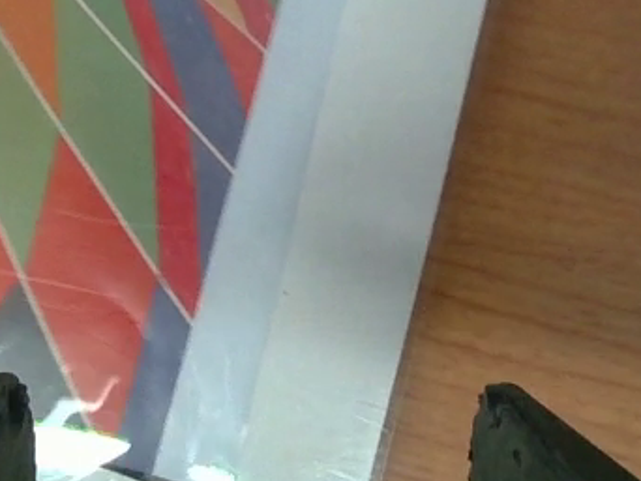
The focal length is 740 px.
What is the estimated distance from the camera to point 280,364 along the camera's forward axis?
5.82 inches

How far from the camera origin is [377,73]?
138 millimetres

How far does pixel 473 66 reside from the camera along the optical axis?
0.137 metres

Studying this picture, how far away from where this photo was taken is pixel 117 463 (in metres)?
0.154

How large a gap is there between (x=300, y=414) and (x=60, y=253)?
5.8 centimetres

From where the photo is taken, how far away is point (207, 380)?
0.491 ft

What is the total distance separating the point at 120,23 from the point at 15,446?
8.4 centimetres

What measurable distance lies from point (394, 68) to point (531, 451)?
0.076 meters

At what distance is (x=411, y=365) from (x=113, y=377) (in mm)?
60

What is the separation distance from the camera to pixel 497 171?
0.457ft

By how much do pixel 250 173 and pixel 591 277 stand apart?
66 millimetres

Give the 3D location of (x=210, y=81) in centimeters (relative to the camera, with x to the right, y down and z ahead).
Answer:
(-2.1, -3.1, 14.0)

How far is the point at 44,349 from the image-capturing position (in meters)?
0.151

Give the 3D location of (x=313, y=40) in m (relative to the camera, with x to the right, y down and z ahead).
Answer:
(-0.001, -0.038, 0.138)

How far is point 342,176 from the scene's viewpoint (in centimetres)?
14.1

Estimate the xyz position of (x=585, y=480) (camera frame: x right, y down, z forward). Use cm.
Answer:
(2.5, 2.2, 7.5)

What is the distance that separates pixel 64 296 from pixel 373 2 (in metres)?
0.086

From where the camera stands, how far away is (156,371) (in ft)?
0.492
